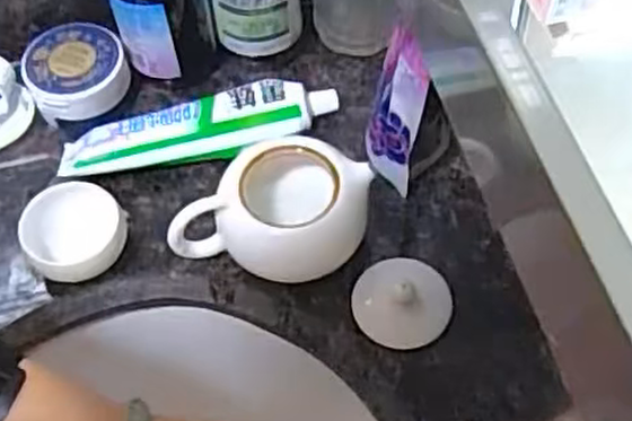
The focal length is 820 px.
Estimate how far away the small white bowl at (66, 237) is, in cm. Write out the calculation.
Endpoints: (17, 231), (128, 231)
Actual size ≈ 6.8 cm
Size in pixels = 128 − 17 = 111 px
Depth = focal length × actual size ÷ size in pixels = 820 × 6.8 ÷ 111 = 50.2 cm
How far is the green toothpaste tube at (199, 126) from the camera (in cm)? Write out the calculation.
Endpoints: (57, 174), (338, 92)
Actual size ≈ 19.4 cm
Size in pixels = √((338 − 57)² + (174 − 92)²) = 293 px
Depth = focal length × actual size ÷ size in pixels = 820 × 19.4 ÷ 293 = 54.3 cm
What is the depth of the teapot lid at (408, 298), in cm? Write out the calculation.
Endpoints: (351, 303), (453, 303)
Actual size ≈ 6.1 cm
Size in pixels = 453 − 351 = 102 px
Depth = focal length × actual size ÷ size in pixels = 820 × 6.1 ÷ 102 = 49.0 cm
